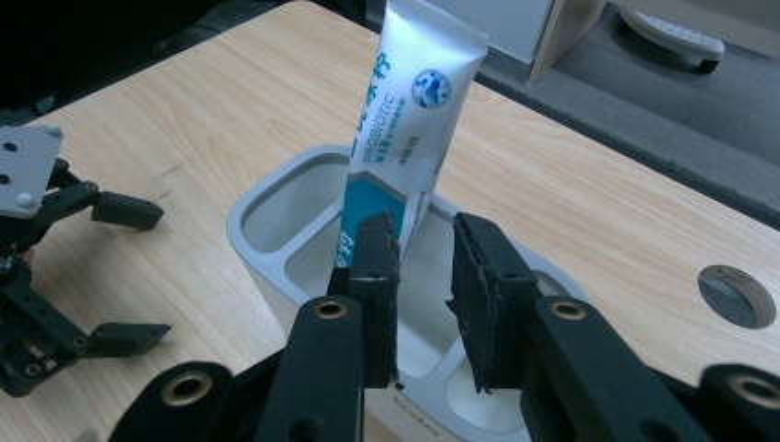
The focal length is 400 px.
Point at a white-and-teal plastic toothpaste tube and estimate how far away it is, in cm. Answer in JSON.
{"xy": [431, 48], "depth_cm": 12.5}
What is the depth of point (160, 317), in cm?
26.3
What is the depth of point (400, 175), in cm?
16.1
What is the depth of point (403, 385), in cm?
13.6
